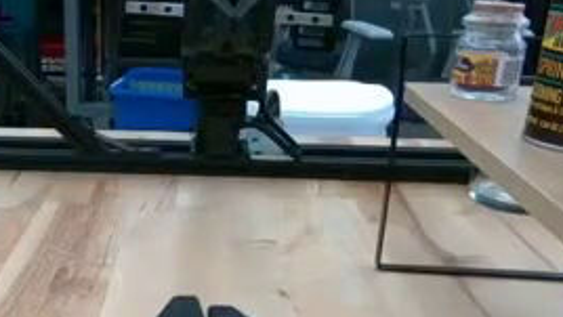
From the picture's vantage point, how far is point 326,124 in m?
1.795

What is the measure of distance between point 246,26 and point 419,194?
0.987 ft

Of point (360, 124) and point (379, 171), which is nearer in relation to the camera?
point (379, 171)

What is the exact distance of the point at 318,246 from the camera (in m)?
0.596

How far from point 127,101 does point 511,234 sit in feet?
5.662

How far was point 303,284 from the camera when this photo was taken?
1.716ft

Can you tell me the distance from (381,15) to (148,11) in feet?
10.934

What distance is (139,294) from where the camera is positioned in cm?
48.2

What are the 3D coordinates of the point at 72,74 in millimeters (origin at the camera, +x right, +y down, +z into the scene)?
(-844, -343, 2676)

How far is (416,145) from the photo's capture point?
0.867m

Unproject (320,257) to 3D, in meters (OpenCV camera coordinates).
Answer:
(0.029, 0.082, 0.577)

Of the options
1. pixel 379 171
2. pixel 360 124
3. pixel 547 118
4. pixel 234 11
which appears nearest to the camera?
pixel 547 118

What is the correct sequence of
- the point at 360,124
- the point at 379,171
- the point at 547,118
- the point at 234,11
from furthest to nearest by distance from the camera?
the point at 360,124
the point at 379,171
the point at 234,11
the point at 547,118

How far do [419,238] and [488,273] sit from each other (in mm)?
76

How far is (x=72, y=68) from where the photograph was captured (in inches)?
105.27

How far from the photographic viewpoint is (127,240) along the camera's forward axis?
57.5 cm

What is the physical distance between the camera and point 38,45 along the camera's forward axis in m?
2.687

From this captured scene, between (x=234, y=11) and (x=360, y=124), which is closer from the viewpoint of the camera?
(x=234, y=11)

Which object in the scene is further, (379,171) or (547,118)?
(379,171)

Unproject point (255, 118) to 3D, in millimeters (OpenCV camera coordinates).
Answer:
(-33, -44, 787)

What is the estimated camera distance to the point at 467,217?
694 millimetres

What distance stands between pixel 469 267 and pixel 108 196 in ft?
1.115

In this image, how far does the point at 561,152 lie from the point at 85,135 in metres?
0.515
